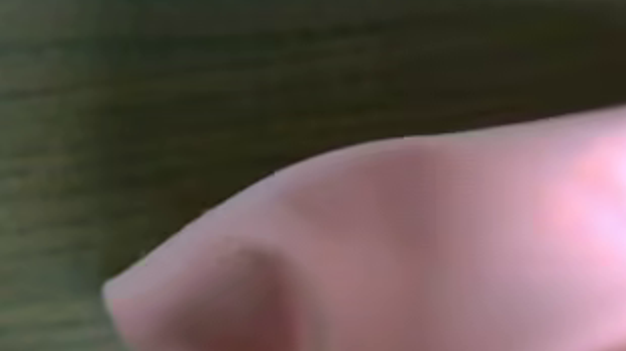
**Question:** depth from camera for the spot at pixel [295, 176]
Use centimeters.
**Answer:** ~15.5 centimeters

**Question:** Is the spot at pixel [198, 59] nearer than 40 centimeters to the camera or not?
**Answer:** yes

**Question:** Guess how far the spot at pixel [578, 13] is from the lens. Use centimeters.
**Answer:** ~16.2 centimeters

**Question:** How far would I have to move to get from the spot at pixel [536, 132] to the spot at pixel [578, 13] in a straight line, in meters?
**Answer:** ~0.030 meters

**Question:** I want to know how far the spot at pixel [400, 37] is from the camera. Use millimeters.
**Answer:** ~161 millimeters

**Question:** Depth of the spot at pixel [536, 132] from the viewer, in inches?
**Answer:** ~6.3 inches

